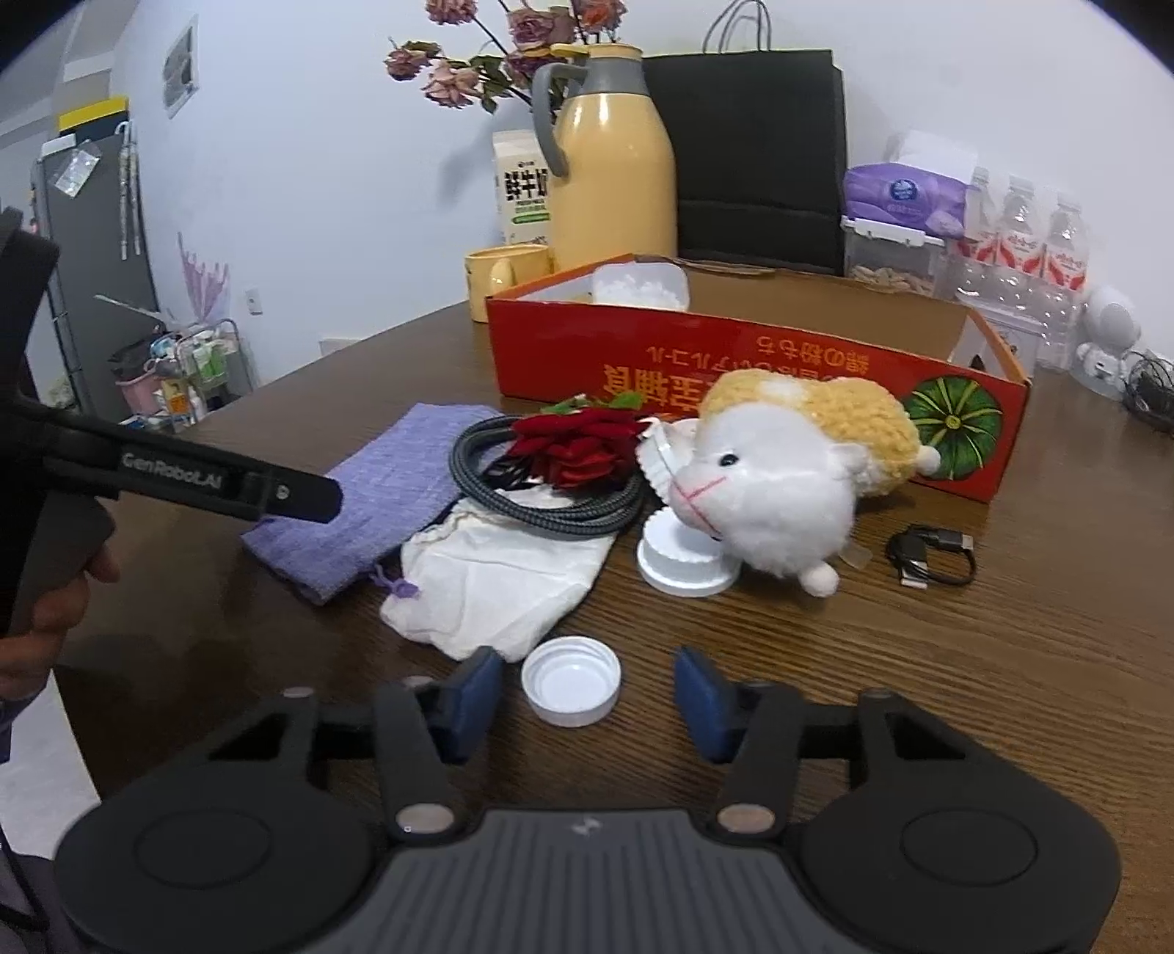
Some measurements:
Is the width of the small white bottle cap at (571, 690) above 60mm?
No
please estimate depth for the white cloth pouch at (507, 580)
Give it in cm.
19.6cm
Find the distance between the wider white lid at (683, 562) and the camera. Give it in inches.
7.6in
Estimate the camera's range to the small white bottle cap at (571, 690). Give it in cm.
15.7cm
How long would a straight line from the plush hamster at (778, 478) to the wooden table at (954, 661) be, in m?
0.097m
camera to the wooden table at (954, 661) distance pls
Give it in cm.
16.0cm
